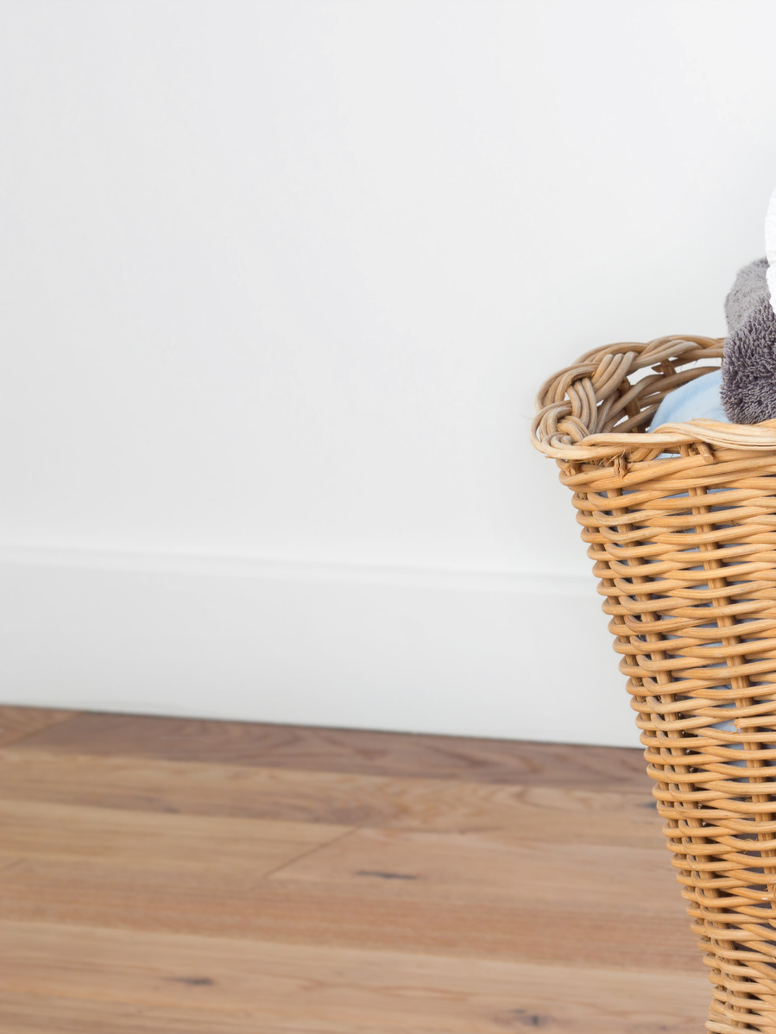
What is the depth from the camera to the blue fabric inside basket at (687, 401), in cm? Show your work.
Edge pixels: (647, 431), (727, 420)
True size across the line of sight: about 4.5 cm
Size in pixels = sqrt((727 - 647)^2 + (431 - 420)^2) = 81 px
Focal length: about 4890 px
Depth = focal length * true size / size in pixels = 4890 * 4.5 / 81 = 271.7 cm
